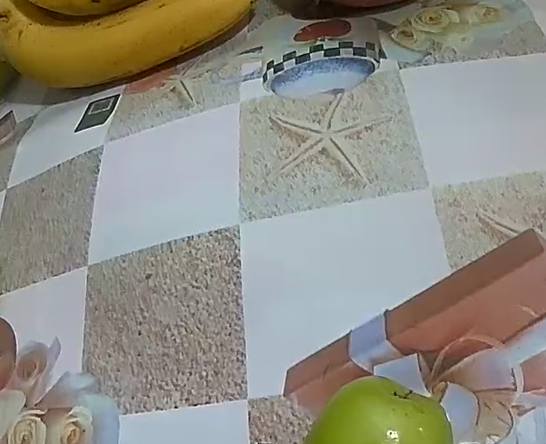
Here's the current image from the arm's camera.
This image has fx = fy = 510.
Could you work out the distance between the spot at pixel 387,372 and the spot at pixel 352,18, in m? around 0.171 metres
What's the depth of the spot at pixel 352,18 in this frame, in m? around 0.232 metres
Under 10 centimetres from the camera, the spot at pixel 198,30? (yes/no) no
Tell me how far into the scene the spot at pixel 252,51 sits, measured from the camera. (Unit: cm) around 23.8 centimetres
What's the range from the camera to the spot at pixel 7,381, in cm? around 18.4 centimetres
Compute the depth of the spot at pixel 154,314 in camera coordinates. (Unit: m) around 0.174 metres
